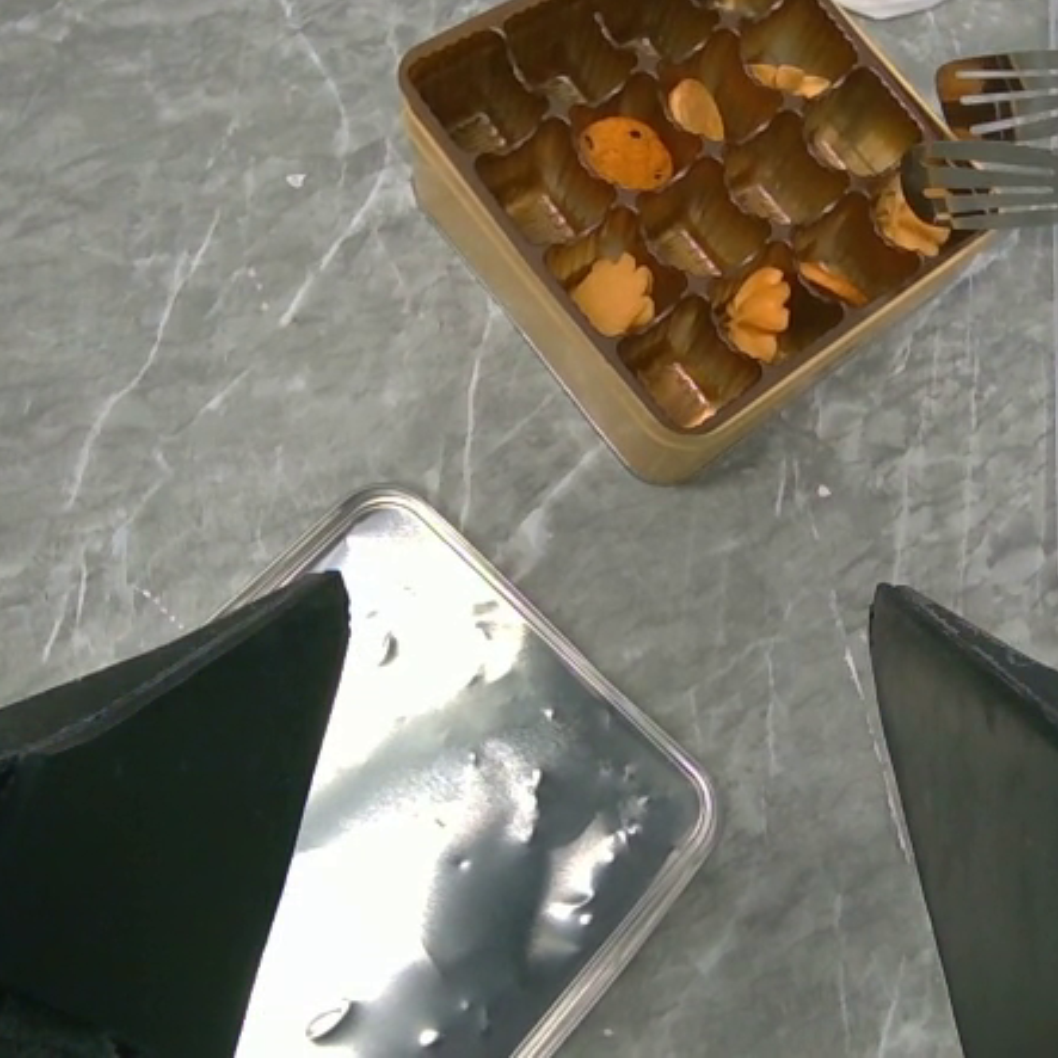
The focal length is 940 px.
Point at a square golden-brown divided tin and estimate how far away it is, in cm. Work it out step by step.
Position in the image: (660, 137)
Endpoints: (502, 303), (855, 29)
Size in the image = √((855 - 502)² + (303 - 29)²) = 447 px
Real size ≈ 18.6 cm
Depth = focal length × real size / size in the image = 940 × 18.6 / 447 = 39.1 cm
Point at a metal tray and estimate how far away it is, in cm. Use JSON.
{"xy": [507, 825], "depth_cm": 33.6}
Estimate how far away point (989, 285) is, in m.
0.432
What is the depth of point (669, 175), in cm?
38.1
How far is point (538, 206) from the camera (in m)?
0.390
